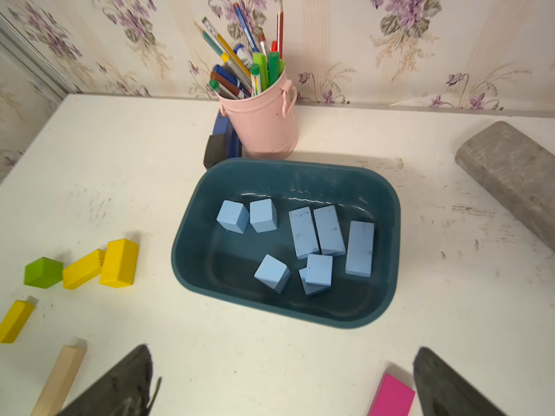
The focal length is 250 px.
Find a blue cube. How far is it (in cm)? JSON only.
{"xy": [234, 216], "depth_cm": 33.0}
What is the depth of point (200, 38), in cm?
43.6
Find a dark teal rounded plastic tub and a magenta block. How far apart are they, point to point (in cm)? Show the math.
Dark teal rounded plastic tub: pixel (216, 257), depth ≈ 34.3 cm
Magenta block: pixel (391, 405), depth ≈ 23.3 cm
Offset across the image ≈ 22.4 cm
Depth offset = 34.3 − 23.3 = 11.0 cm
Distance = √(offset across the image² + depth offset²) = √(22.4² + 11.0²) = 25.0 cm
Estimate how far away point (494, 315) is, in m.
0.258
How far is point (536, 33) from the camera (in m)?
0.321
